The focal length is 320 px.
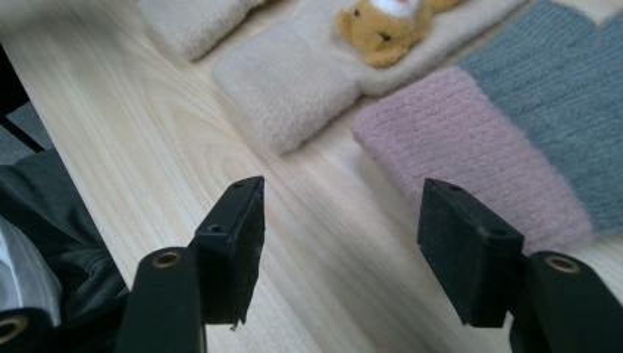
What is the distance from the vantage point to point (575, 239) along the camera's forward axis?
102 millimetres

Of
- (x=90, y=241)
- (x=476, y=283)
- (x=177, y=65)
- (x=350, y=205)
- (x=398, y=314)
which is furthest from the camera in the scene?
(x=90, y=241)

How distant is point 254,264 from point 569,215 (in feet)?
0.328

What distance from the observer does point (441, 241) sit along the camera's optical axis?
8.2 centimetres

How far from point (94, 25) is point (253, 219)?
260 millimetres

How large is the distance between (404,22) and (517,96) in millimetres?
57

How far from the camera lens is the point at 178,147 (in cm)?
17.4

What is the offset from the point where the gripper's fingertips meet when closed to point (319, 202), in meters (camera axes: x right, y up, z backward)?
(-0.005, -0.005, -0.029)

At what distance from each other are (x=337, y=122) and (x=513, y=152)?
7.6 centimetres

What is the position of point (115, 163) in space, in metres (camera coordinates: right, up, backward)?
(-0.112, 0.007, -0.181)

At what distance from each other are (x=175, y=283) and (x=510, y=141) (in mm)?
117

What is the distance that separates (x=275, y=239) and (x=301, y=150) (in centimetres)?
4.4

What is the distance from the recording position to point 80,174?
184 millimetres

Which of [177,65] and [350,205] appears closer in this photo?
[350,205]

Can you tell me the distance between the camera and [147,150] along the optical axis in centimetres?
17.9

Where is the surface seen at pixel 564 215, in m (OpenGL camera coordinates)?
(0.082, -0.013, -0.102)

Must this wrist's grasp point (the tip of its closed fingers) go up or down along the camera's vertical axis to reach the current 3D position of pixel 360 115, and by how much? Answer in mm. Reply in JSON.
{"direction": "up", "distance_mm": 32}

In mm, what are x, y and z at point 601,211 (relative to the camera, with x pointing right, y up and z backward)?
(93, -11, -102)

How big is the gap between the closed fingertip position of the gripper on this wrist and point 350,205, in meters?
0.027

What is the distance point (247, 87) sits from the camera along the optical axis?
0.527 feet

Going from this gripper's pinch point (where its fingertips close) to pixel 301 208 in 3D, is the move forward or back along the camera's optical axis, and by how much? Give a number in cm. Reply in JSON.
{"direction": "forward", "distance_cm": 3.0}

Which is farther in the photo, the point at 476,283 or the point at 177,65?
the point at 177,65

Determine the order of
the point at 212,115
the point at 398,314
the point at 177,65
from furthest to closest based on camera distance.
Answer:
the point at 177,65
the point at 212,115
the point at 398,314

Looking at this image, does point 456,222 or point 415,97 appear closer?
point 456,222

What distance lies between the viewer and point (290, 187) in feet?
0.486

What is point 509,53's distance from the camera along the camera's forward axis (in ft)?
0.447

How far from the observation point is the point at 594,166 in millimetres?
108
